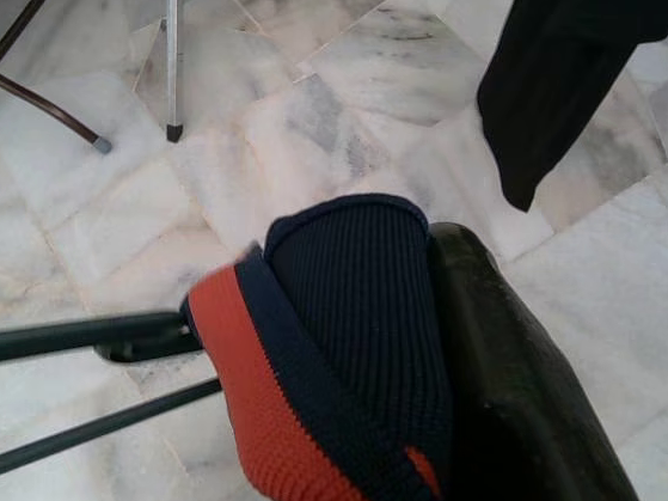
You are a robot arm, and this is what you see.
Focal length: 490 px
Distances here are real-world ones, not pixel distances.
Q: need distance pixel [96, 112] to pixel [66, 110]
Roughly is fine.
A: About 2 in.
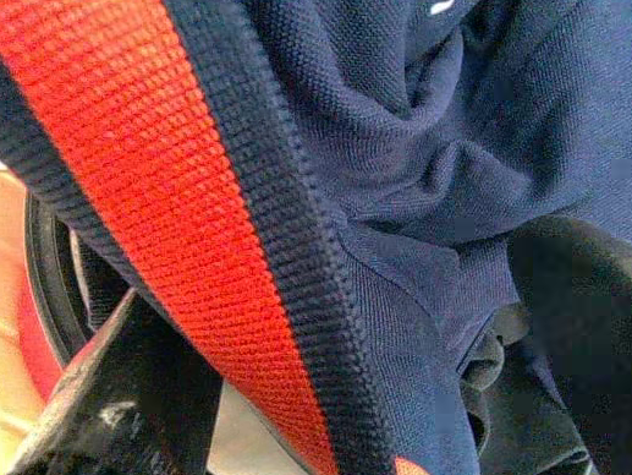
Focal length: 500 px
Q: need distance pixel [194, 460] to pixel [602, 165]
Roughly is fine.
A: About 5 in.
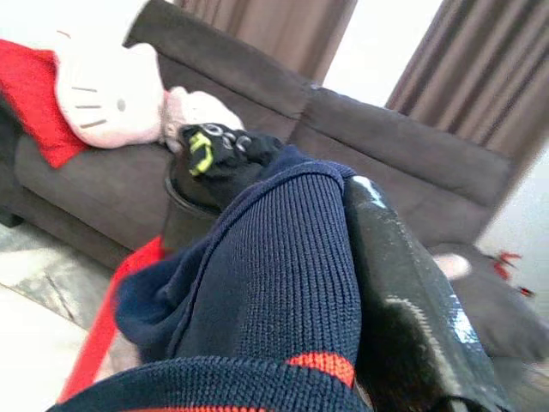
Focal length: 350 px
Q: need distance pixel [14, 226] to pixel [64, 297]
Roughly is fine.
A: About 14 in.
